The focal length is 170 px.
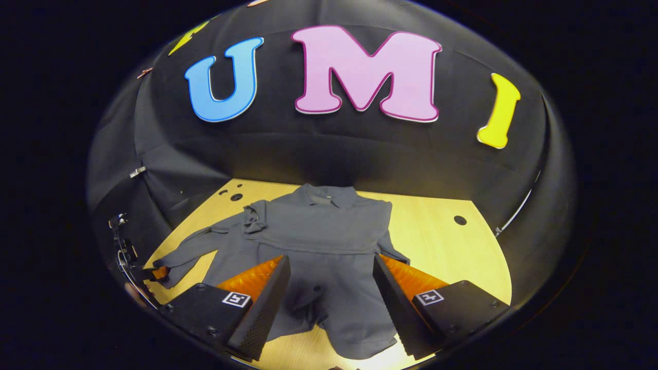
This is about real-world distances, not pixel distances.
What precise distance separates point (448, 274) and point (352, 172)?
1.511 feet

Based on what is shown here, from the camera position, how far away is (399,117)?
352mm

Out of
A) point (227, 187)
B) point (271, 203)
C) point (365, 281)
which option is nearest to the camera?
point (365, 281)

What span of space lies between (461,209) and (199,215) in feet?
3.409

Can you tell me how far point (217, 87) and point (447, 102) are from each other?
2.229 feet

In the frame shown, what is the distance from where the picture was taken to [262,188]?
63.9 cm

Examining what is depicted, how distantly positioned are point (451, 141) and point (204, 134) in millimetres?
881

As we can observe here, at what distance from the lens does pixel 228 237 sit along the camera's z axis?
419 mm

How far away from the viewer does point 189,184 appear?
2.207 ft

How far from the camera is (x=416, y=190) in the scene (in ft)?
1.819

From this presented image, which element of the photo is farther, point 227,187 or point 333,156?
point 227,187

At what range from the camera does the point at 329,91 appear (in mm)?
332

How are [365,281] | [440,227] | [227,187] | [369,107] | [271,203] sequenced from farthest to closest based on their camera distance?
[227,187] → [271,203] → [440,227] → [369,107] → [365,281]

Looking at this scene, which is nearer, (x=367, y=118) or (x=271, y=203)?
(x=367, y=118)

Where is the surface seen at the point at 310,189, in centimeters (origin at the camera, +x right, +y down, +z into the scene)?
(-7.3, 0.2, 60.4)

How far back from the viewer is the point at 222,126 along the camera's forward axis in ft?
1.509

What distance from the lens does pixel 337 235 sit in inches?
16.33

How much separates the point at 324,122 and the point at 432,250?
1.620ft

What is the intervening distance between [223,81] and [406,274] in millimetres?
631

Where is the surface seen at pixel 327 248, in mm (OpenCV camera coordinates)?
(-7, 163, 373)

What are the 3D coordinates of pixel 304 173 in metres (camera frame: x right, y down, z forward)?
(-0.094, -0.065, 0.586)

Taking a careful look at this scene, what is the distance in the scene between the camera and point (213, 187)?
0.728 metres

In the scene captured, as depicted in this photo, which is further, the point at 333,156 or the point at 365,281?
the point at 333,156
